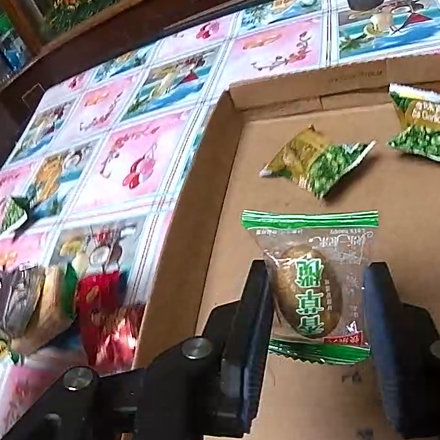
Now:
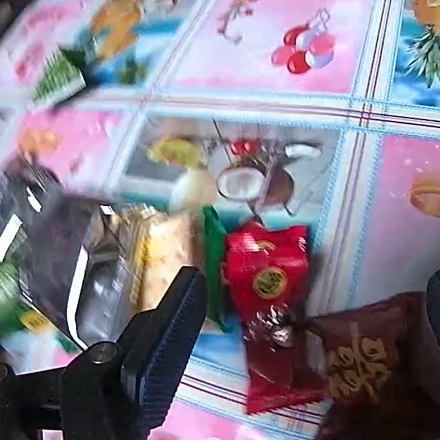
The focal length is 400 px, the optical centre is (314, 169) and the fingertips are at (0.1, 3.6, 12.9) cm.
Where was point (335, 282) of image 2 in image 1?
[134, 297]
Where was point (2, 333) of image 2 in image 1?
out of view
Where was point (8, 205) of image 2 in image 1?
out of view
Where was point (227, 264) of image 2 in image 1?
[78, 292]
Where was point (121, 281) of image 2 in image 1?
[26, 300]
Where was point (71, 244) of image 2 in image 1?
[7, 289]
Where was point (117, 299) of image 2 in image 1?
[24, 310]
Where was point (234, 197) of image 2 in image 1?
[95, 263]
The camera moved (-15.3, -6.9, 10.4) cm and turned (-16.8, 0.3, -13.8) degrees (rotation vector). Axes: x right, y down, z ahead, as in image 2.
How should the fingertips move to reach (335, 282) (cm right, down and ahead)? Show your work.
Match in image 1: (134, 297)
Lens distortion: too large to triangulate
Depth by eye ≈ 17.1 cm
Right of the camera ≈ 0.9 cm
Down from the camera ≈ 5.0 cm
Offset = (right, down, depth) − fingertips = (0.9, 5.0, 17.1) − (0.1, 3.6, 12.9) = (0.8, 1.4, 4.2) cm
If I closed now, would that point be between the fingertips? no
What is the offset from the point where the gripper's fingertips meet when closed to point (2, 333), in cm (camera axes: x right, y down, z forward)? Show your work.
Match in image 1: out of view, so can't triangulate
Depth by eye ≈ 16.6 cm
Right of the camera ≈ -18.3 cm
Down from the camera ≈ 9.6 cm
Offset = (right, down, depth) − fingertips = (-18.3, 9.6, 16.6) − (0.1, 3.6, 12.9) = (-18.4, 6.0, 3.7) cm
If I closed now, would that point be between the fingertips? no
